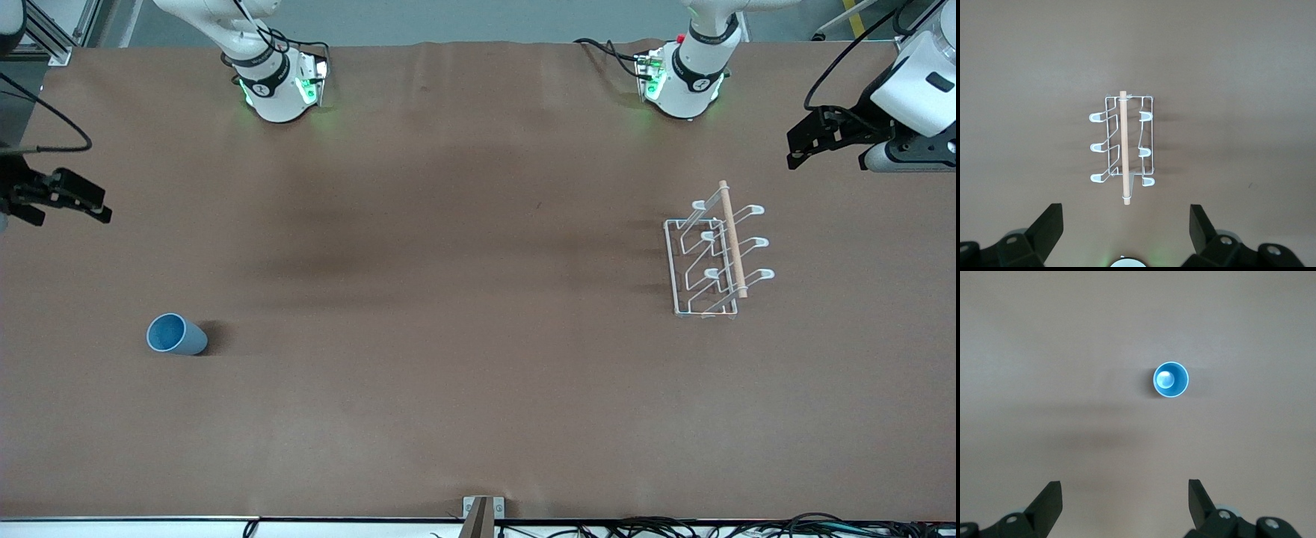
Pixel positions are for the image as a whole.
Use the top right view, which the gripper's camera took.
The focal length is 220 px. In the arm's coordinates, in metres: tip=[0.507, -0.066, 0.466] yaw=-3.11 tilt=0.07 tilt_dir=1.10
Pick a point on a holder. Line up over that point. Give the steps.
Holder: at (1145, 152)
Where the gripper would land: (1141, 133)
Offset right in the picture: about 0.011 m
Offset up in the picture: about -0.019 m
Picture right, in the arm's axes = (cos(yaw), sin(yaw)) = (cos(-3.11), sin(-3.11)) = (-1.000, -0.032)
Picture up, in the arm's axes = (-sin(yaw), cos(yaw)) = (0.032, -1.000)
Move = offset right * picture right + offset up * picture up = 0.011 * (-1.000, -0.032) + (-0.019) * (0.032, -1.000) = (-0.012, 0.019) m
New position = tip + move = (0.507, -0.066) + (-0.012, 0.019) = (0.495, -0.047) m
Distance to move = sqrt((-0.012)^2 + 0.019^2) = 0.022 m
Lined up before the move (within 0.02 m)? 0.022 >= 0.02, so no
